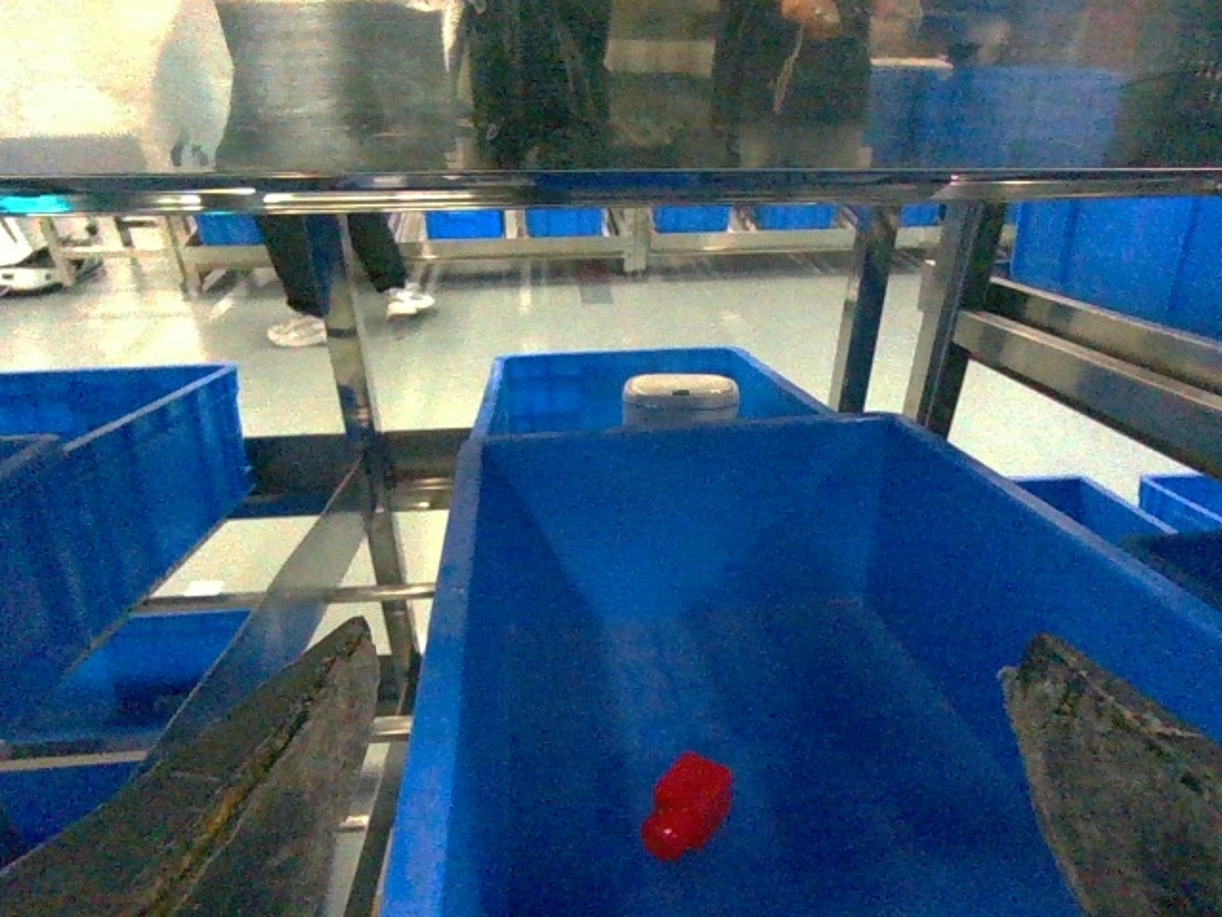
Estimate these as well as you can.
- Does the small red block stretch wider than 100 mm?
- No.
- How far away from the viewer does the small red block sit?
- About 422 mm.
